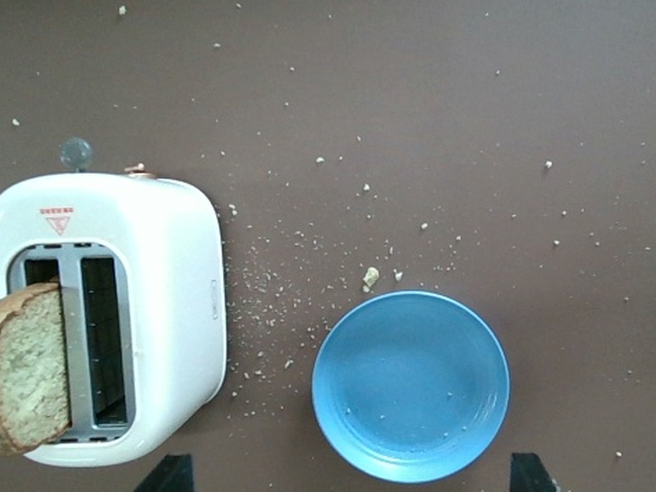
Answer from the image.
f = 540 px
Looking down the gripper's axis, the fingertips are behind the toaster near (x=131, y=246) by 23 cm.
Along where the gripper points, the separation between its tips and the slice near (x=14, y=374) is 18 cm.
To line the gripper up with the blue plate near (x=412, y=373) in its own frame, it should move 4 cm right and 9 cm down.
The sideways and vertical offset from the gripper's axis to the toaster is 17 cm left and 5 cm up.
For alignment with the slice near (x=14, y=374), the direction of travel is left.
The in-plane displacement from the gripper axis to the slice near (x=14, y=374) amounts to 23 cm left and 3 cm down.
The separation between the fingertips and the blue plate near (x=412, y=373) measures 40 cm.
